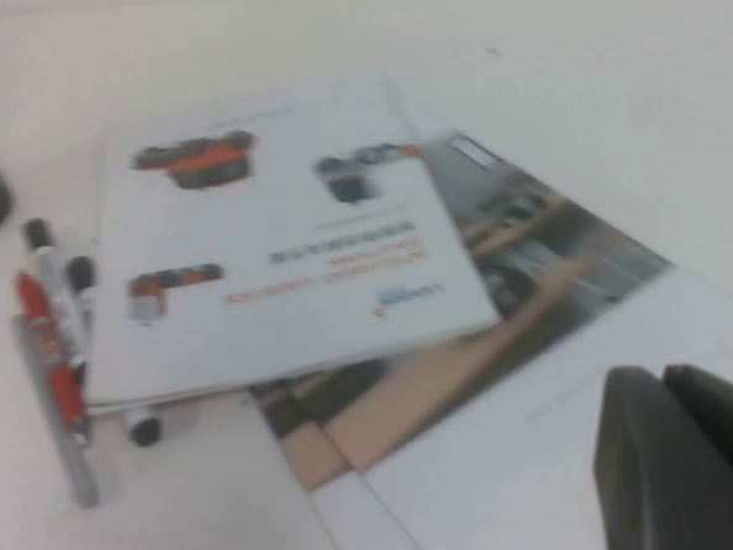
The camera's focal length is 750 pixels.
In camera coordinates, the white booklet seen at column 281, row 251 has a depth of 47 centimetres.
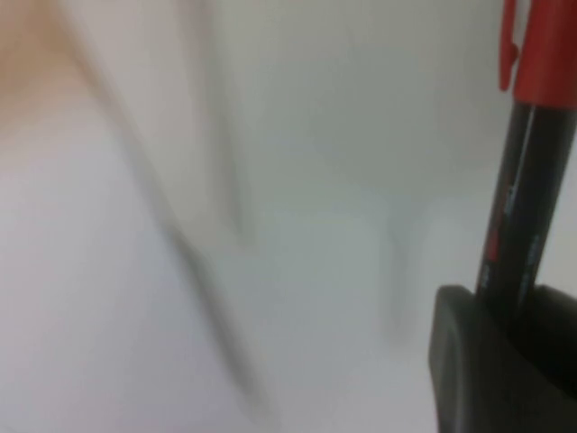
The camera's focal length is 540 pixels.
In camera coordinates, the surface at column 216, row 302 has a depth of 20 centimetres.
